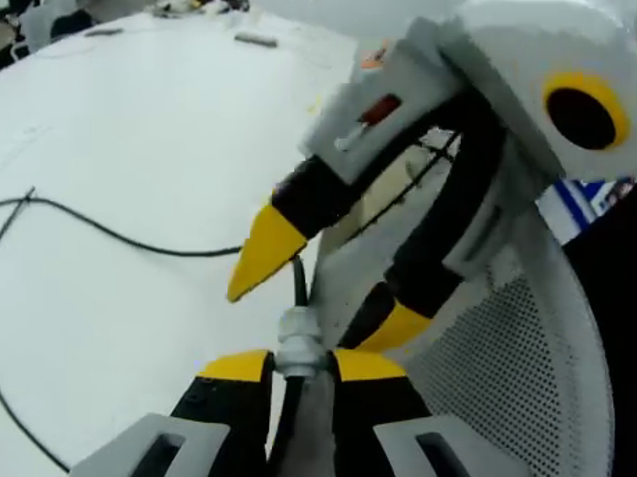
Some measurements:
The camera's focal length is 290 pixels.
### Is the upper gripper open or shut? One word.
Open

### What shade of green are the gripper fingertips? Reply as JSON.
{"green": false, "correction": "The gripper fingertips are yellow, not green."}

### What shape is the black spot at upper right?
A rounded oval

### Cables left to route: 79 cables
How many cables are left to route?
79 cables

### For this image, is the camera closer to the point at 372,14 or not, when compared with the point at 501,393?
no

